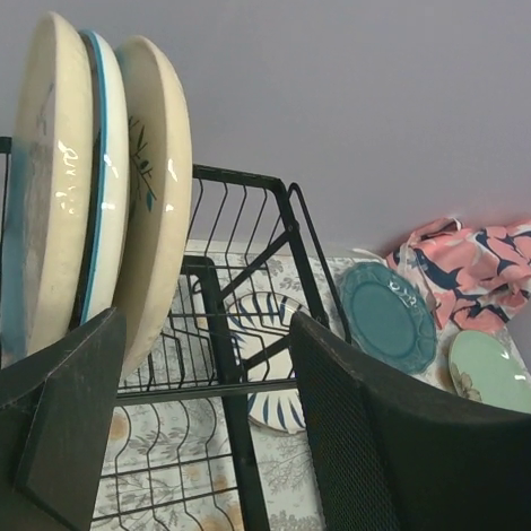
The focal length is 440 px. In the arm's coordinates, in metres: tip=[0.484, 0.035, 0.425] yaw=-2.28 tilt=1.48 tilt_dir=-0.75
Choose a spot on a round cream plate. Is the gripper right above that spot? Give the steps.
Round cream plate: at (50, 177)
Where the gripper would land: (51, 479)
Offset right in the picture: about -0.059 m
Offset up in the picture: about 0.057 m
Picture right, in the arm's axes = (cos(yaw), sin(yaw)) = (cos(-2.28), sin(-2.28)) = (-0.651, -0.759)
Picture up, in the arm's axes = (-sin(yaw), cos(yaw)) = (0.759, -0.651)
Move = offset right * picture right + offset up * picture up = -0.059 * (-0.651, -0.759) + 0.057 * (0.759, -0.651) = (0.082, 0.008) m
New position = tip + move = (0.484, 0.035) + (0.082, 0.008) = (0.566, 0.043) m
Length of the move = sqrt(0.082^2 + 0.008^2) = 0.082 m
Lined up (within 0.02 m)? 0.082 >= 0.02, so no
